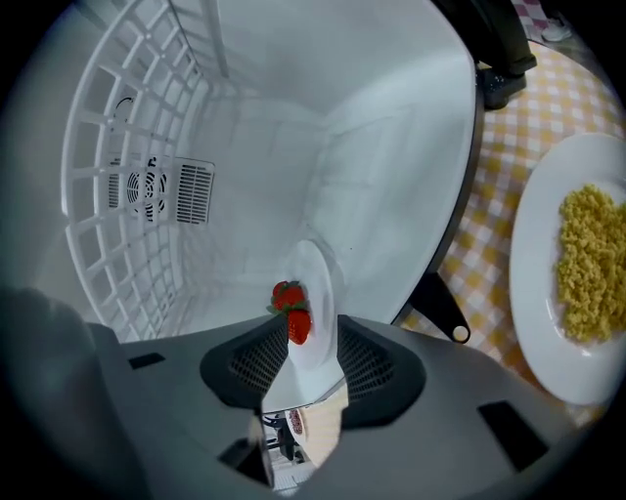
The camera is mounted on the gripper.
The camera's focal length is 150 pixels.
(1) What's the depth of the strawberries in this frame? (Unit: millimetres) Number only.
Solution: 146
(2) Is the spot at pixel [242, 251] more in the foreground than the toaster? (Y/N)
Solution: No toaster in view.
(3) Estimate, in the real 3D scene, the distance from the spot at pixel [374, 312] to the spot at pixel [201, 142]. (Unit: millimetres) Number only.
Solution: 286
